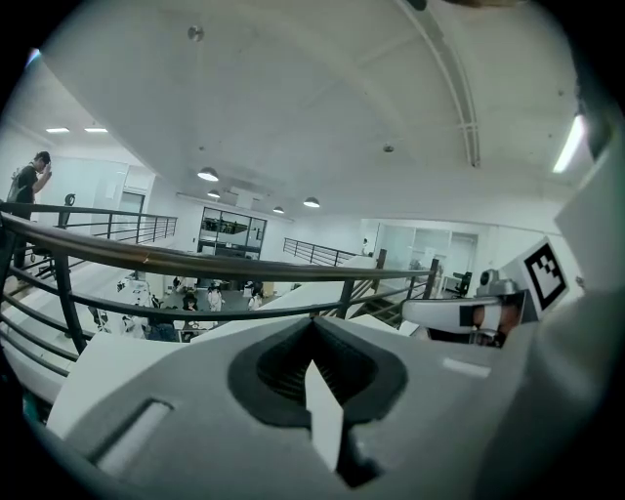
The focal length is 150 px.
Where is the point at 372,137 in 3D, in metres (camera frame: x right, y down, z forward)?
(1.359, -2.501, 2.748)

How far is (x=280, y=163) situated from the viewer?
451.8cm

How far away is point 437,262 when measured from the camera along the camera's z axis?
9.041 ft

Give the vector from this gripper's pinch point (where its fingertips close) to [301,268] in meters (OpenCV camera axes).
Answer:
(-0.060, 0.042, 0.562)

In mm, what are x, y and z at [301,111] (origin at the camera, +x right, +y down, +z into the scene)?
(-231, -2801, 2400)

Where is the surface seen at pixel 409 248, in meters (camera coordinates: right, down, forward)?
(3.679, 0.042, 5.003)

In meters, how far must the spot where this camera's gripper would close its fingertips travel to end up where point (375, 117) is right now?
3.534

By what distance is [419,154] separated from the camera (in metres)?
2.744

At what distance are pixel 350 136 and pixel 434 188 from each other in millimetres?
2655

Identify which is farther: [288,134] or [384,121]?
[288,134]

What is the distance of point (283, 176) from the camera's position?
211.80 inches

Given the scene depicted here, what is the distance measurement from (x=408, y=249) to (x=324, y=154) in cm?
445.6

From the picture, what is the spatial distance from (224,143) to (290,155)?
6.592 ft

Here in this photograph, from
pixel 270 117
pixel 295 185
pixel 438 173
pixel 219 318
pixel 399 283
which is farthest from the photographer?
pixel 295 185

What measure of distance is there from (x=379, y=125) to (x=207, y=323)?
268.79 inches

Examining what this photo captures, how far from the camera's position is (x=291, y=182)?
18.851 feet

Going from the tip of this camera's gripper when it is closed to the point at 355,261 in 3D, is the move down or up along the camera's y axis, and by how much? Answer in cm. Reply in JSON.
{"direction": "down", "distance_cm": 27.8}

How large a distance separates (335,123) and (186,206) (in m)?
6.919

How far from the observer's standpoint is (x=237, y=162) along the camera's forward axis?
176.38 inches

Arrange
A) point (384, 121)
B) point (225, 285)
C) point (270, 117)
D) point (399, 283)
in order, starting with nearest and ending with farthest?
point (384, 121) → point (270, 117) → point (399, 283) → point (225, 285)

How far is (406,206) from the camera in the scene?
12.438 feet

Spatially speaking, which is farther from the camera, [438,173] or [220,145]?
[220,145]

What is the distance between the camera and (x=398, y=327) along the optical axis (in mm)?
1795

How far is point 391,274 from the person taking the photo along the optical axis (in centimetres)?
120.6

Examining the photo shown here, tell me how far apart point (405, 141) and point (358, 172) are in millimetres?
1937

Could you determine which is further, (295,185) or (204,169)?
(295,185)

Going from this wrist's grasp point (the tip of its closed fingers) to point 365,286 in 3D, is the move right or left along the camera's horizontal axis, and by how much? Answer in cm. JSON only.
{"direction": "right", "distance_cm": 143.7}
